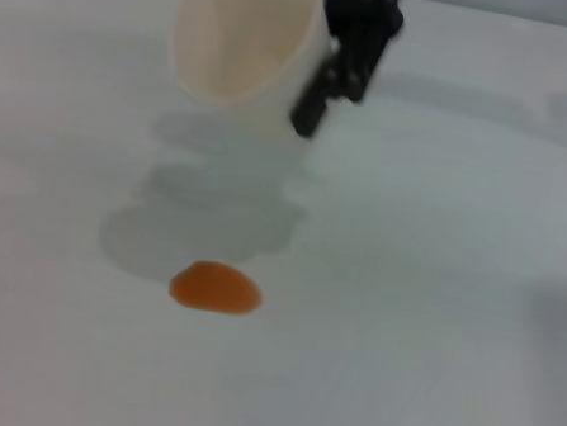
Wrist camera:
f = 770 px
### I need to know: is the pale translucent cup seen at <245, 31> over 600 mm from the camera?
No.

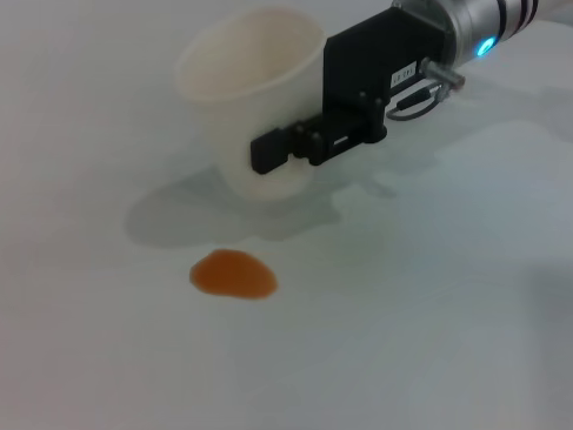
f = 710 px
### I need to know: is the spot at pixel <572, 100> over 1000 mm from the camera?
No.

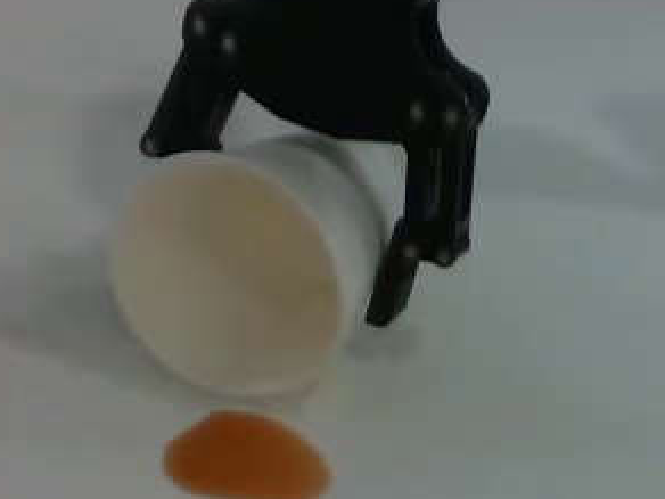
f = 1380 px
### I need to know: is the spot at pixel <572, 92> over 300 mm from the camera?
Yes.

